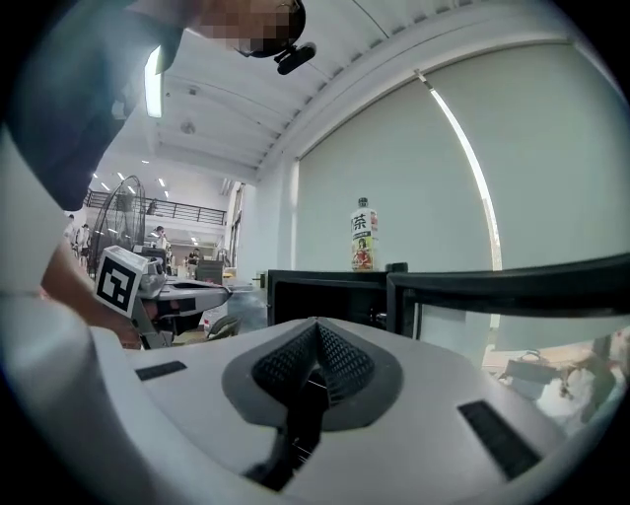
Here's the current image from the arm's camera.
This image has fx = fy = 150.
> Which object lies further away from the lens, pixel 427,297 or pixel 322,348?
Pixel 427,297.
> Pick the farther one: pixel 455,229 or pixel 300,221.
Pixel 300,221.
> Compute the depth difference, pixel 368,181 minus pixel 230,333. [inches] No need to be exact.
8 inches.
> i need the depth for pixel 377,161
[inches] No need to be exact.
42 inches.
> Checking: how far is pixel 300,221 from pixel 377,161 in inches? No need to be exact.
45 inches.
